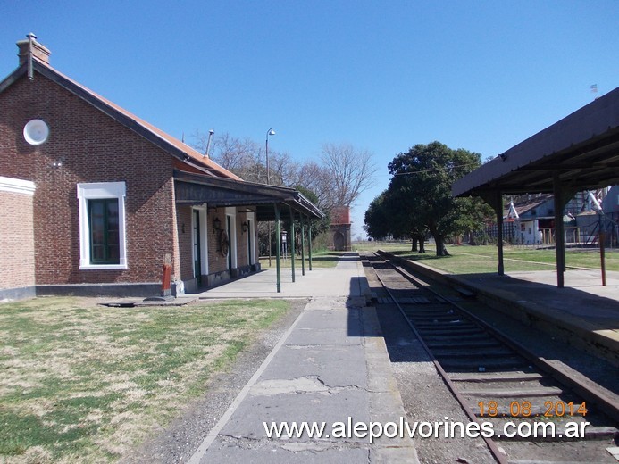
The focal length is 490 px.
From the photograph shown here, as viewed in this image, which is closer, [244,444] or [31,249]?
[244,444]

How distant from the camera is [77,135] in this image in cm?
1433

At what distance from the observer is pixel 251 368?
22.1ft

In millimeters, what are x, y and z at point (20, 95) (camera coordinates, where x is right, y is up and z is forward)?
(-8622, 4085, 14461)

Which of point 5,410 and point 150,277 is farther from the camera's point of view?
point 150,277

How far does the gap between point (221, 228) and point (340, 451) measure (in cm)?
1505

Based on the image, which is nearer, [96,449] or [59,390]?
[96,449]

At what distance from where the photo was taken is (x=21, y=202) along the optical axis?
550 inches

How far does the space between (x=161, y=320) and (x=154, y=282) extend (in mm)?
4040

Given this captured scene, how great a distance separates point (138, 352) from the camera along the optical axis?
7.46 meters

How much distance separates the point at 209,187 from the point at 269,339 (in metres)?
6.81

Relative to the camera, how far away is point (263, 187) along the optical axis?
45.0 feet

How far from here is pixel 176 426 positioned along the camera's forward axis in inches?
186

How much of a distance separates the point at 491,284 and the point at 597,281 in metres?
2.91

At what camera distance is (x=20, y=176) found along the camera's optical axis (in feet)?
47.5

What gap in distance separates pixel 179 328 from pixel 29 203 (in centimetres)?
800

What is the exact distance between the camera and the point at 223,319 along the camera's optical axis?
1020 cm

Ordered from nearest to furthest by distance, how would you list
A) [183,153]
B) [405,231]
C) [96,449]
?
[96,449], [183,153], [405,231]

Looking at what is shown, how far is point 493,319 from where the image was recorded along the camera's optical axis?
36.0ft

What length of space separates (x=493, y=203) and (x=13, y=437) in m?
16.3

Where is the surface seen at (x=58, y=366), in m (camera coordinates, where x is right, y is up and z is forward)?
(-3.44, -1.84, 6.65)

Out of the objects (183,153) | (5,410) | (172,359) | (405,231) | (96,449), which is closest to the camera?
(96,449)

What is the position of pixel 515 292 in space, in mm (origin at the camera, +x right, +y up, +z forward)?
(5394, -1576, 12688)
